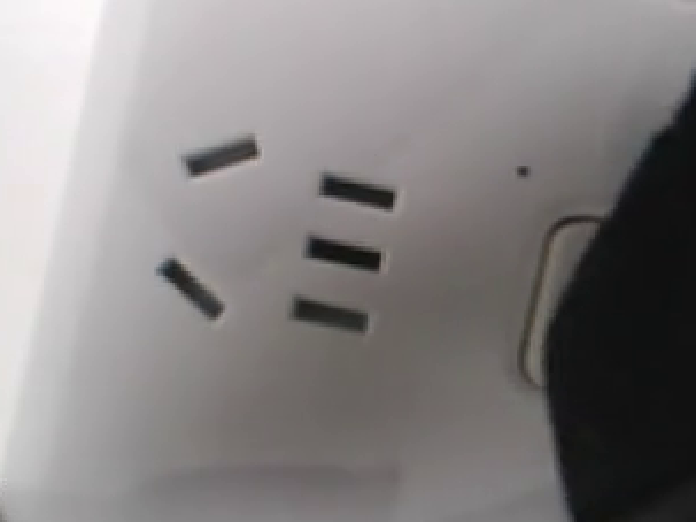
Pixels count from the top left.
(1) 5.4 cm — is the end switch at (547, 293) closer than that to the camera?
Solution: Nope.
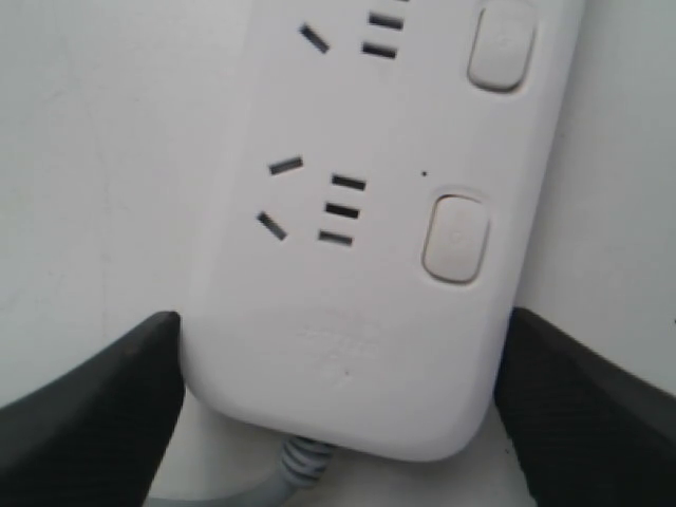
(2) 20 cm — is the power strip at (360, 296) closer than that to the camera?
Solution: Yep.
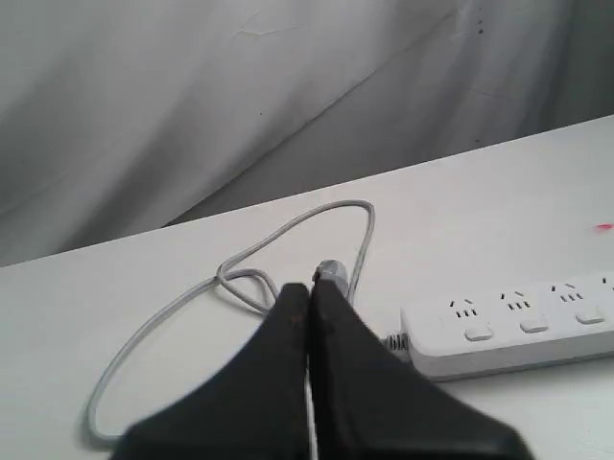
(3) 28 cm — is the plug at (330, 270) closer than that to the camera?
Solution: Nope.
